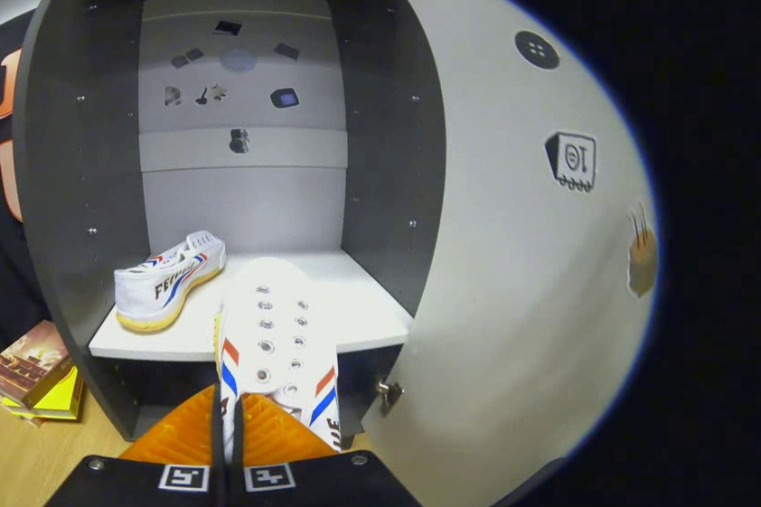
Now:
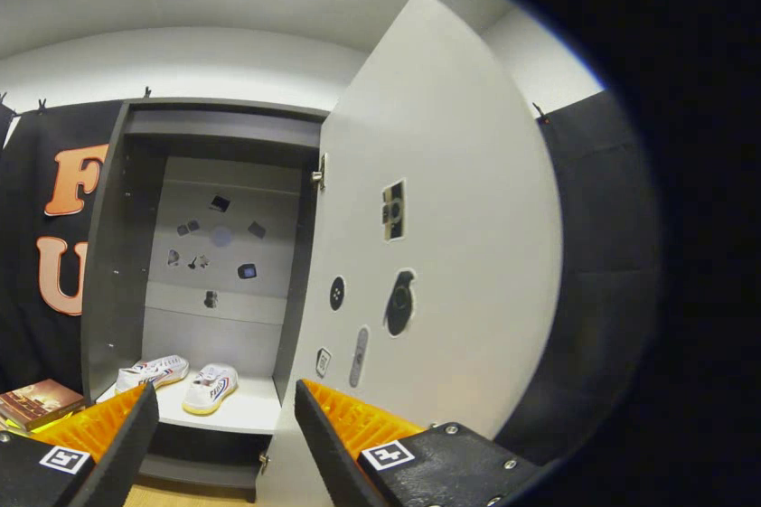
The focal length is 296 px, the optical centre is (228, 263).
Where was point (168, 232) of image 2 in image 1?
[159, 68]
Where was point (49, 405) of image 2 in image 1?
[47, 360]
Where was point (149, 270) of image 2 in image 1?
[139, 119]
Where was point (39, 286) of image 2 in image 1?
[7, 204]
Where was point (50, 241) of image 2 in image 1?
[6, 146]
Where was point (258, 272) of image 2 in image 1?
[301, 98]
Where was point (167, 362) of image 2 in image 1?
[195, 244]
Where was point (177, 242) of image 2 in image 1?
[175, 77]
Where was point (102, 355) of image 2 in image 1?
[84, 259]
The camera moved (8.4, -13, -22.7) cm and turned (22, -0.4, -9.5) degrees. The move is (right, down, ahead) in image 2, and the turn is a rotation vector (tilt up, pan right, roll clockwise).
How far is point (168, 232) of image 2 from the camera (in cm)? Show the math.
Same point in image 1: (159, 68)
Lens distortion: too large to triangulate
Depth by eye ≈ 71.2 cm
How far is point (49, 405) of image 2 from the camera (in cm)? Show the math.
Same point in image 1: (47, 360)
Lens distortion: too large to triangulate
Depth by eye ≈ 63.2 cm
